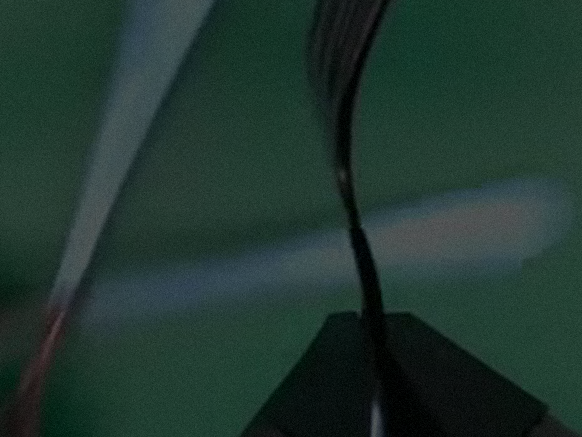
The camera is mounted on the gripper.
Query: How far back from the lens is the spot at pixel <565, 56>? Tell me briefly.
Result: It's roughly 15.6 cm from the lens.
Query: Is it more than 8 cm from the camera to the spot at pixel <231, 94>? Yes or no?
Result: Yes
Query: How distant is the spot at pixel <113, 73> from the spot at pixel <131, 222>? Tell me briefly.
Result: 3.1 cm or so.
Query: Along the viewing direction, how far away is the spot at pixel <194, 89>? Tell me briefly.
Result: Its depth is about 15.7 cm.
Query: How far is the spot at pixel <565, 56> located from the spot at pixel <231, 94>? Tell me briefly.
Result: It comes to 6.5 cm.
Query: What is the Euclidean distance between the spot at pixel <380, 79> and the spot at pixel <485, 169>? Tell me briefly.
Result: ~2.9 cm
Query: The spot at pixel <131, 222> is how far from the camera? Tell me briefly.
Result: Roughly 16.6 cm.
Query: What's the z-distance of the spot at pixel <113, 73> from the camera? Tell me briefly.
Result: Roughly 15.5 cm.
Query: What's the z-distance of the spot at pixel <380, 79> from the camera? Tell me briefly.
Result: Somewhere near 15.7 cm.
